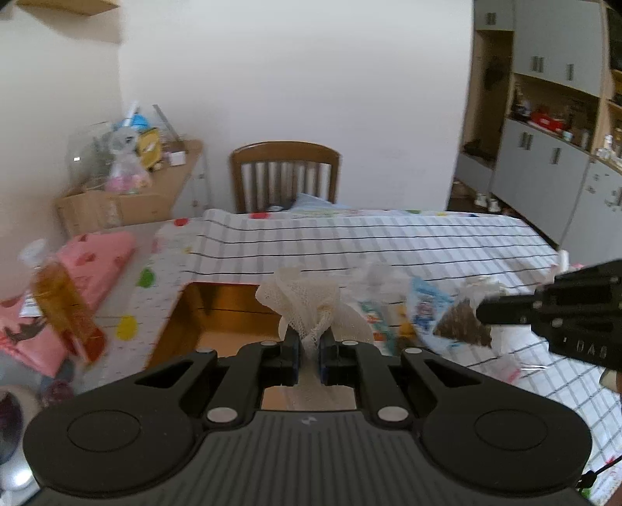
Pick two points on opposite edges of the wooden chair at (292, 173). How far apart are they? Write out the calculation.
Actual size ~ 45.5 cm
Opposite edges: (231, 180), (340, 169)
Apparent size = sqrt((340 - 231)**2 + (180 - 169)**2) = 110 px
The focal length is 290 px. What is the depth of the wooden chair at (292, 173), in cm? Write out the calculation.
Distance from the camera = focal length * actual size / apparent size = 290 * 45.5 / 110 = 120.0 cm
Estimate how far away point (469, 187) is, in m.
2.740
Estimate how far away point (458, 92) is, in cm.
113.9
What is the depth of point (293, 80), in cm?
103.2
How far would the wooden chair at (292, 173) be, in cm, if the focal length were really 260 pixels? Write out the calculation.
Distance from the camera = focal length * actual size / apparent size = 260 * 45.5 / 110 = 107.5 cm
